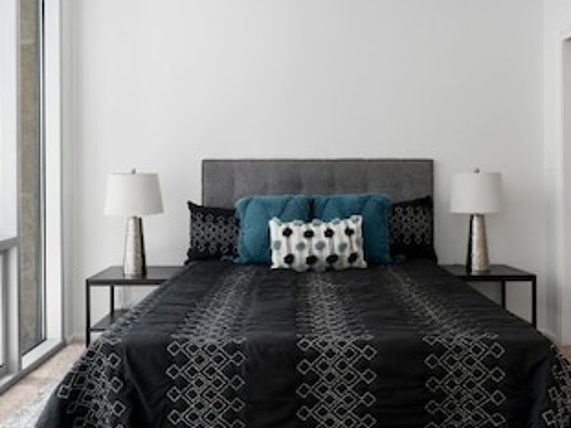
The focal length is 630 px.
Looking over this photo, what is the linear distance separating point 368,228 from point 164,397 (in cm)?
192

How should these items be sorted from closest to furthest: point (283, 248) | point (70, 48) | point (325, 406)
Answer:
point (325, 406), point (283, 248), point (70, 48)

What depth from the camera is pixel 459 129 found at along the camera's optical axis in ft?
13.9

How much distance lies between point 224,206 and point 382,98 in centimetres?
129

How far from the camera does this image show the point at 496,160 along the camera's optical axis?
167 inches

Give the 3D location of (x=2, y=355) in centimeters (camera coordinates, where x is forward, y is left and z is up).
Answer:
(348, 152, -76)

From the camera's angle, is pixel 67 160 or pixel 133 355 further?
pixel 67 160

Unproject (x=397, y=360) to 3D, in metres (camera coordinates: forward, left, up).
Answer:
(2.07, -0.36, -0.47)

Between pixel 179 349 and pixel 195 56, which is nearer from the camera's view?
pixel 179 349

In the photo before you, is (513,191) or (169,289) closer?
(169,289)

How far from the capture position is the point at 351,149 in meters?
4.23

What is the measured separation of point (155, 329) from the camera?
2.22 metres

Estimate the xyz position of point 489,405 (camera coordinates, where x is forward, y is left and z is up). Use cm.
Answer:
(206, -66, -61)

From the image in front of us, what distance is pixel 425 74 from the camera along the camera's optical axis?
419cm

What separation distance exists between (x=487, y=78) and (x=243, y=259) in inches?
81.5

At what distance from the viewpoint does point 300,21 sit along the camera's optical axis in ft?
13.7

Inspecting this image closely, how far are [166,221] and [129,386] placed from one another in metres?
2.26

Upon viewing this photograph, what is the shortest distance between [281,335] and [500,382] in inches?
28.4

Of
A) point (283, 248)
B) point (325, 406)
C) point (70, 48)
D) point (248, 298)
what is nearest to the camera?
point (325, 406)

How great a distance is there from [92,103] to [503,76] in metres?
2.79

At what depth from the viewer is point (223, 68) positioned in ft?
13.7

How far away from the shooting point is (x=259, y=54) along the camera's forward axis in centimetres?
418

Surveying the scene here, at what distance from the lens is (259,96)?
165 inches
